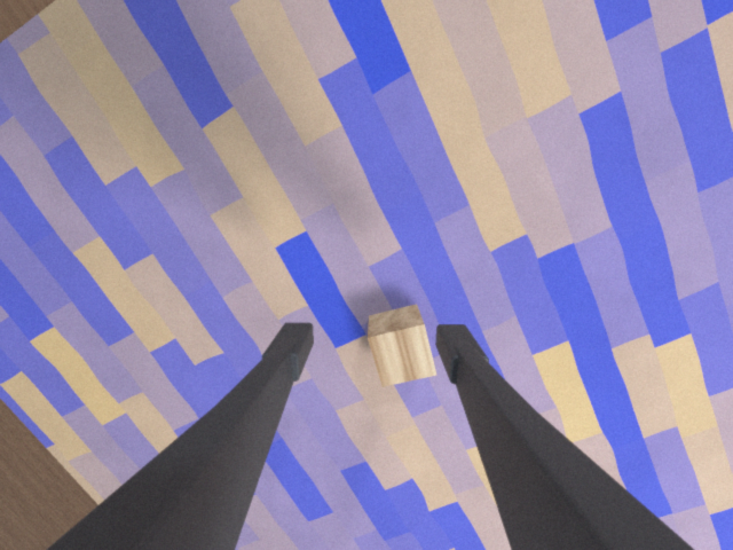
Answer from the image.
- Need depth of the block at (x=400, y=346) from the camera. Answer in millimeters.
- 168 mm
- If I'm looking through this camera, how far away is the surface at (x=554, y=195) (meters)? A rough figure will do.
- 0.18 m
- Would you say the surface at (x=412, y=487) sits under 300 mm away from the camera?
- yes
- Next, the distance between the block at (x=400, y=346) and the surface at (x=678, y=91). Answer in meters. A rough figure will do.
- 0.20 m
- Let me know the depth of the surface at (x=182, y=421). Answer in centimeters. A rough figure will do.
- 22 cm
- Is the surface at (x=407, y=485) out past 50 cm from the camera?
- no
